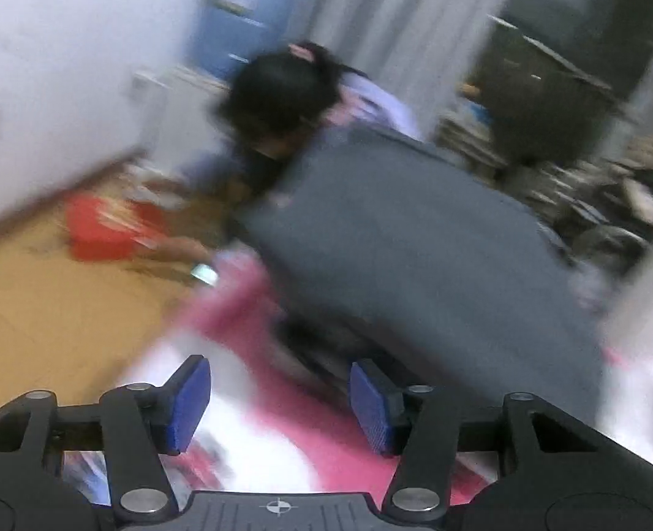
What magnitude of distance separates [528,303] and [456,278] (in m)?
0.07

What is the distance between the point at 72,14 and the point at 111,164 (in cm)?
50.7

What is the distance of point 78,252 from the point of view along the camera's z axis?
93.0cm

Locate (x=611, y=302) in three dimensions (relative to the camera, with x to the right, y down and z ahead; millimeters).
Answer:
(1177, 145, 1643)

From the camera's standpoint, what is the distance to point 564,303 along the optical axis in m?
0.36

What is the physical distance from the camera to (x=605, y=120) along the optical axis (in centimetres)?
237.5

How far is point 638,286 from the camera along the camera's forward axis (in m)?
1.52

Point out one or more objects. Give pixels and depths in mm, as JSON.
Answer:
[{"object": "red box", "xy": [101, 231], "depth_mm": 953}]

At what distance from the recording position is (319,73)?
0.74m

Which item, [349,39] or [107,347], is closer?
[107,347]

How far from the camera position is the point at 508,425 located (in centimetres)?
8.6

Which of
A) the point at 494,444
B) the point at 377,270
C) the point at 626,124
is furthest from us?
the point at 626,124

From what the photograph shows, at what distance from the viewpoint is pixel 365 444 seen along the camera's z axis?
32.7 centimetres

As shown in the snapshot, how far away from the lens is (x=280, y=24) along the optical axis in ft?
3.82

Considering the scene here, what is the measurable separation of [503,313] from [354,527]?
0.925 feet

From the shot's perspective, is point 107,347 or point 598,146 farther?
point 598,146

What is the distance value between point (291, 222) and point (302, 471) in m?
0.16

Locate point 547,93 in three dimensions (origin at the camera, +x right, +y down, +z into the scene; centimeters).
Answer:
(135.5, -102.9, 244.0)
